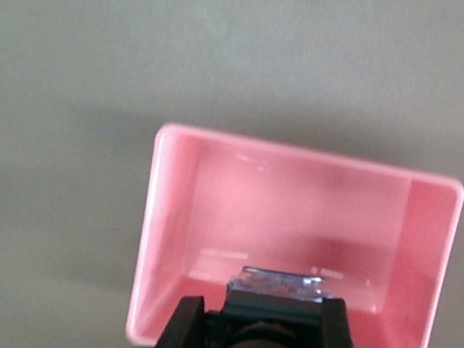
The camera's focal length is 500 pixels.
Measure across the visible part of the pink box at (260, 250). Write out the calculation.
Actual size ≈ 14.3 cm
Opposite edges: (144, 232), (442, 278)
Size in pixels = √((442 − 144)² + (278 − 232)²) = 302 px
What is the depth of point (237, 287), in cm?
16.7
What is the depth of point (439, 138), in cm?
29.9
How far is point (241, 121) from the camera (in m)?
0.30
